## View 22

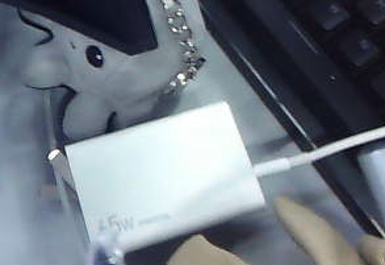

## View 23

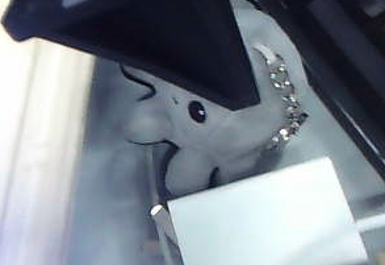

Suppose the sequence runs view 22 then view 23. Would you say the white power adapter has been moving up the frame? no
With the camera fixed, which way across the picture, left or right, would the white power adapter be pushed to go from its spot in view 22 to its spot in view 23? right
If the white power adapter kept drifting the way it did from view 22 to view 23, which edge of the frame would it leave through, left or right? right
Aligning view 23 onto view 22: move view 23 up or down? up
